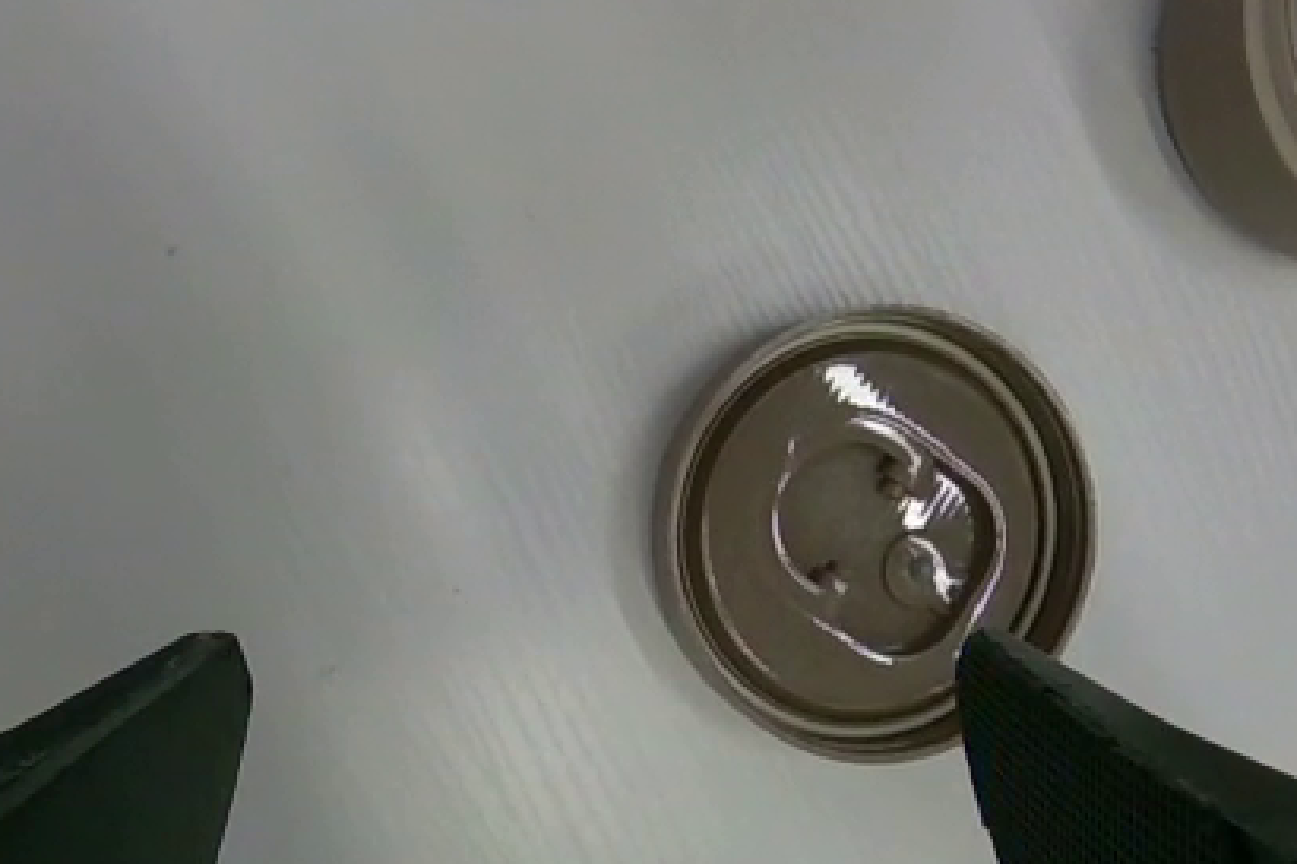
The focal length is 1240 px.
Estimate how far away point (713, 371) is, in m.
0.32
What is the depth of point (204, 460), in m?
0.29
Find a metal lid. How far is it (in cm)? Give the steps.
Position in the image: (877, 488)
Edges: (707, 674), (1040, 380)
Size in pixels = √((1040 - 707)² + (674 - 380)²) = 444 px
Real size ≈ 11.5 cm
Depth = focal length · real size / size in pixels = 1240 · 11.5 / 444 = 32.1 cm
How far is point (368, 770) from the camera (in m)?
0.30
